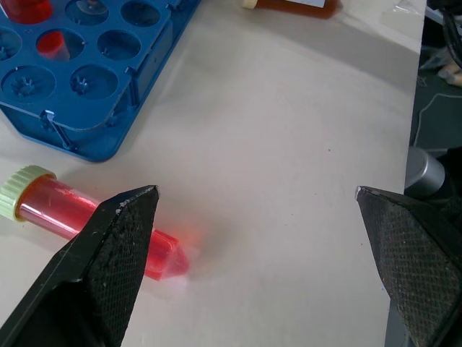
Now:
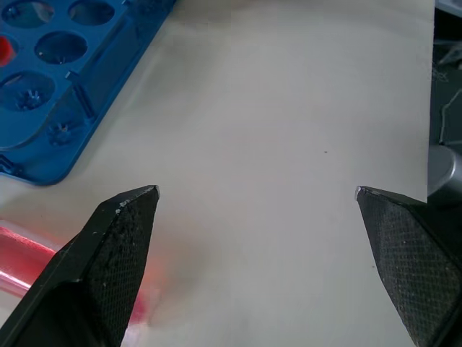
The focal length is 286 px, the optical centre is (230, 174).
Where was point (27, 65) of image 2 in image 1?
[92, 59]
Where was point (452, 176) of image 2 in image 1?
[424, 173]
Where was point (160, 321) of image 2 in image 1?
[197, 275]
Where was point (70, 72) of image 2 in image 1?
[128, 68]
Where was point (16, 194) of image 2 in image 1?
[72, 167]
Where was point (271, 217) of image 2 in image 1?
[283, 198]
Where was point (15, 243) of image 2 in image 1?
[85, 208]
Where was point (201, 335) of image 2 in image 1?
[230, 287]
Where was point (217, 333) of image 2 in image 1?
[242, 285]
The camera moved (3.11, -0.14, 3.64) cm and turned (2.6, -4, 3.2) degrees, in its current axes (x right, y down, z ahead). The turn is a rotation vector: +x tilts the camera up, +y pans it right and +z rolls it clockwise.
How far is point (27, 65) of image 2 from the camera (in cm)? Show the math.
Match in image 1: (92, 59)
Lens distortion: small
Corrected for the turn = (92, 59) rotated by (-2.6, 4, -3.2) degrees = (112, 84)
Shift in x = 112 - 27 = 85 px
Pixels from centre = 112 - 230 = -118 px
Depth = (focal length × move right - pixels from centre × move ahead) / shift = (286 × 3.11 - (-118) × 3.64) / 85 = (889.46 - (-429.52)) / 85 = 1318.98 / 85 = 15.5 cm
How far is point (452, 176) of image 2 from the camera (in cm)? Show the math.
Match in image 1: (424, 173)
Lens distortion: small
Corrected for the turn = (424, 173) rotated by (-2.6, 4, -3.2) degrees = (455, 174)
Shift in x = 455 - 452 = 3 px, too small to triangulate
Depth by eye ≈ 33.2 cm
